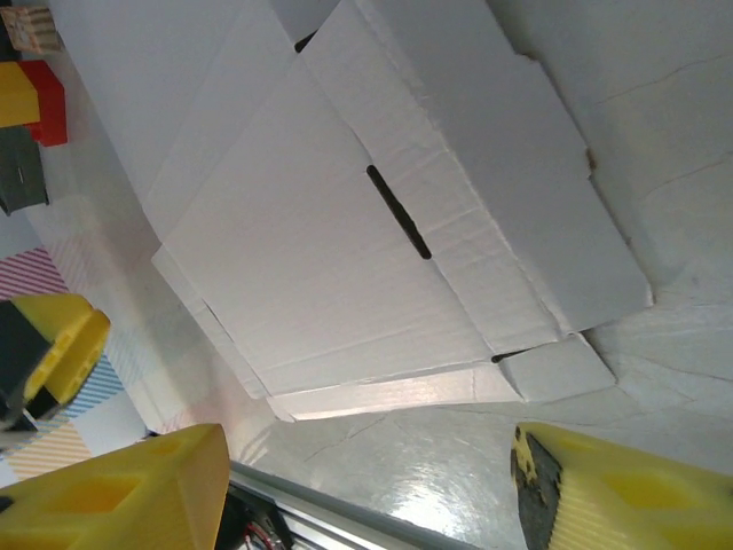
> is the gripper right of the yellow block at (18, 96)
Yes.
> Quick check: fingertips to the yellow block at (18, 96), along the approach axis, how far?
29.6 cm.
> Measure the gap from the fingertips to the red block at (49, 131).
42.4 cm.
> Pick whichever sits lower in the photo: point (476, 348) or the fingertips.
The fingertips.
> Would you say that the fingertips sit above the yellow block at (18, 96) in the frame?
No.
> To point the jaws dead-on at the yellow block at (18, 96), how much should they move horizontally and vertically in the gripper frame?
Left 26.3 cm, up 4.5 cm.
